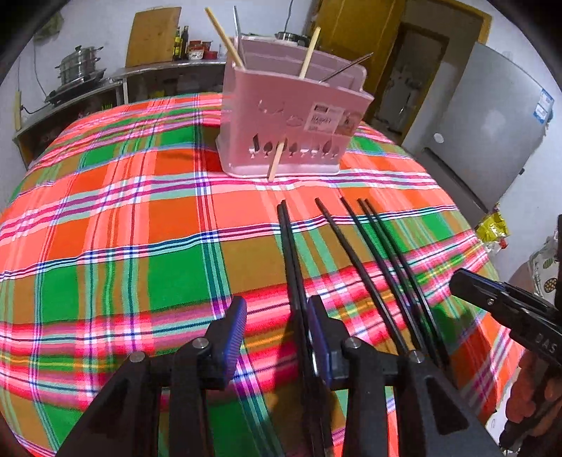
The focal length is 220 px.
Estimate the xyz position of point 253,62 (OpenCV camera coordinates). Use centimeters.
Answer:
(-2.4, -17.2, 14.7)

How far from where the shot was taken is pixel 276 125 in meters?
0.18

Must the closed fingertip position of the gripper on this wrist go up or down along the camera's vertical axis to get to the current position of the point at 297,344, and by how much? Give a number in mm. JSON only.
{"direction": "down", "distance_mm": 27}

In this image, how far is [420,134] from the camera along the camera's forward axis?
2.15 m

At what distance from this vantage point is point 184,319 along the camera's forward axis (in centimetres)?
11.9

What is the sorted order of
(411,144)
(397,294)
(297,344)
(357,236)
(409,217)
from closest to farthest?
(297,344) < (397,294) < (357,236) < (409,217) < (411,144)

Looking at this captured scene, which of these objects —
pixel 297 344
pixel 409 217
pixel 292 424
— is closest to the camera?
pixel 292 424

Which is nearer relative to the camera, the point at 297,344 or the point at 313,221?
the point at 297,344

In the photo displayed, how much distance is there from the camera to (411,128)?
221.9 centimetres

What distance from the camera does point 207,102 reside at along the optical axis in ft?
1.17

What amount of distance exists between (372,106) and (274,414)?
369.3 cm

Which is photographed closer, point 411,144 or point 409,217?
point 409,217

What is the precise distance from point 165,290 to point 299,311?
90 mm

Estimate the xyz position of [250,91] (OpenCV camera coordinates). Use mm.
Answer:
(-23, -125, 141)

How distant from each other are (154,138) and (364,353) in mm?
301

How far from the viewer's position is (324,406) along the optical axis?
0.330 feet

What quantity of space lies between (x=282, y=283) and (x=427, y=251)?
178 millimetres

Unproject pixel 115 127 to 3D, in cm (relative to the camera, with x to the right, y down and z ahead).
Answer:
(-25.6, -18.6, 22.8)

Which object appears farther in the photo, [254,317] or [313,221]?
[313,221]

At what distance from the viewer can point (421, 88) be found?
2357mm

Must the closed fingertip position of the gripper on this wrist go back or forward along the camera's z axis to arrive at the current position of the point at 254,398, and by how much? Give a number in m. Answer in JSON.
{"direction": "back", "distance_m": 0.031}

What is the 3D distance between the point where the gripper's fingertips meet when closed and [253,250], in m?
0.05

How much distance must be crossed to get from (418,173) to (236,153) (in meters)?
0.33

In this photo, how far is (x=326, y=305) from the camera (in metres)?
0.15

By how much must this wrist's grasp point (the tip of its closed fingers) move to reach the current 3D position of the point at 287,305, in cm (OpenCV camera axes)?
(0.6, 0.5, 1.0)

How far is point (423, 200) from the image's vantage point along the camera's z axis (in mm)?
265

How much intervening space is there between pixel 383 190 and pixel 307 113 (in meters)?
0.15
